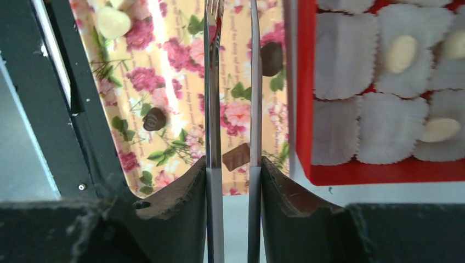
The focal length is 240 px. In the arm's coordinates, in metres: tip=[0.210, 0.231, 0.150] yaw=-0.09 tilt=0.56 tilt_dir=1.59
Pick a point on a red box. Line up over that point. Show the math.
Red box: pixel (412, 171)
Spot straight below the gripper: (242, 108)
Offset right in the picture: about 0.186 m
Offset up in the picture: about -0.060 m
Picture right, in the arm's axes = (cos(yaw), sin(yaw)) = (cos(-0.09), sin(-0.09)) = (0.996, -0.090)
Picture up, in the arm's axes = (-sin(yaw), cos(yaw)) = (0.090, 0.996)
Move = offset right * picture right + offset up * picture up = 0.186 * (0.996, -0.090) + (-0.060) * (0.090, 0.996) = (0.180, -0.076) m
New position = tip + move = (0.210, 0.231) + (0.180, -0.076) = (0.390, 0.155) m
Length of the move = sqrt(0.180^2 + (-0.076)^2) = 0.195 m
Lined up to begin with (within 0.02 m)? 0.195 >= 0.02, so no
